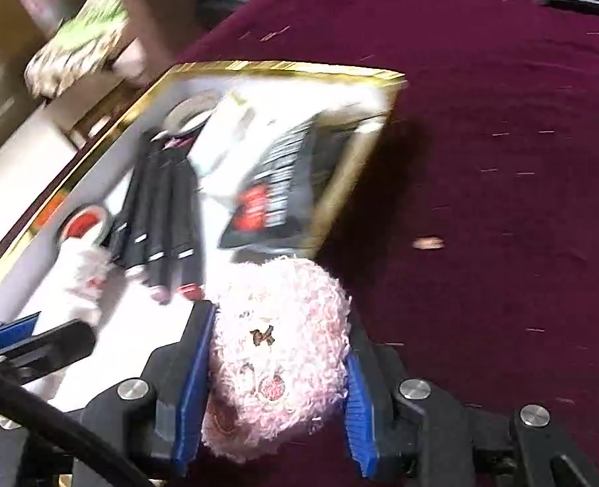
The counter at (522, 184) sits 9.0 inches from the camera.
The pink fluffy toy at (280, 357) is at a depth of 3.8 inches.
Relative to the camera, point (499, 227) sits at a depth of 8.6 inches.
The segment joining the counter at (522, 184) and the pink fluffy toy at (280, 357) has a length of 8.2 inches.
